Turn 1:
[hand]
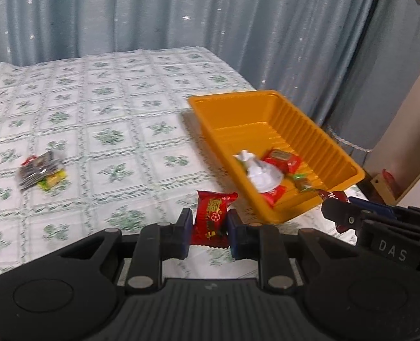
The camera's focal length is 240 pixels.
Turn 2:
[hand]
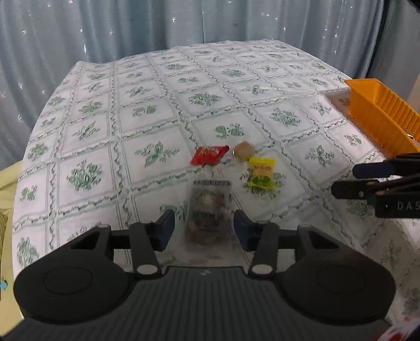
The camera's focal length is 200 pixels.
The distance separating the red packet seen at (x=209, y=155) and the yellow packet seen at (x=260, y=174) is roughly 6.2 cm.
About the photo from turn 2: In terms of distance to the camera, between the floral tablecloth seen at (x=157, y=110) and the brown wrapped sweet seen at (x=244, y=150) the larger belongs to the floral tablecloth.
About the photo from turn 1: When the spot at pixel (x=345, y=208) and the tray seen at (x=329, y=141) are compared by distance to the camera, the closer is the spot at pixel (x=345, y=208).
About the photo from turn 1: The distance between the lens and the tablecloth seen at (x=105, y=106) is 45.7 cm.
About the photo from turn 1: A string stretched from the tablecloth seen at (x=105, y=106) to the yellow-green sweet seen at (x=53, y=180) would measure 21.3 cm.
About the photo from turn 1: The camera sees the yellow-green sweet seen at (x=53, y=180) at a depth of 30.5 cm.
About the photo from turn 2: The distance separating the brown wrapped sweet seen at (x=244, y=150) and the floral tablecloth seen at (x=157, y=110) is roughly 15.1 cm.
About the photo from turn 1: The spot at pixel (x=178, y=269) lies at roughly 26.7 cm from the camera.
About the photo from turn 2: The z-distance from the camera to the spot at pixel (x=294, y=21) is 66.7 cm.
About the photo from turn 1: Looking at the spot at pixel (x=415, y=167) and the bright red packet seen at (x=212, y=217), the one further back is the spot at pixel (x=415, y=167).
